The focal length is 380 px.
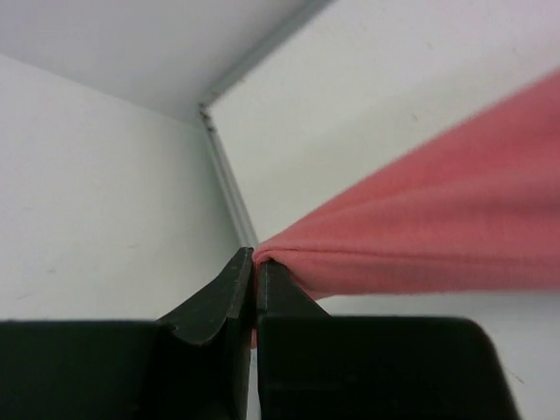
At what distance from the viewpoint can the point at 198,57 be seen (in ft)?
2.267

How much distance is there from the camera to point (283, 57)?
633 millimetres

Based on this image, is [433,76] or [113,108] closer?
[433,76]

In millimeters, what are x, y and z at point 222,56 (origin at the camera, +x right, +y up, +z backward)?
(-107, 287, -707)

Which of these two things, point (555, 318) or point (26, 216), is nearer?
point (555, 318)

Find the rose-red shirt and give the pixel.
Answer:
(444,229)

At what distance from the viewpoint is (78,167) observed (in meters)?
0.563

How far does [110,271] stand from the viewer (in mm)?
524

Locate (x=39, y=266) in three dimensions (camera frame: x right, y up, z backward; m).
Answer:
(-0.295, -0.069, -0.451)

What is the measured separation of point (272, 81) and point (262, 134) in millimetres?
90

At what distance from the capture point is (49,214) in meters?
0.492

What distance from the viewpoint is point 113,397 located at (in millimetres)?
30

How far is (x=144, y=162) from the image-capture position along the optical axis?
0.681m

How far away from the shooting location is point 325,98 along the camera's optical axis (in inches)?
22.86

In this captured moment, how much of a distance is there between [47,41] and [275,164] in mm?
392

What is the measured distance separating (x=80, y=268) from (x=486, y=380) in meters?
0.544

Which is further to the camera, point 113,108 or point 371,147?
point 113,108

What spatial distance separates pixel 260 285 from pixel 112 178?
0.573m
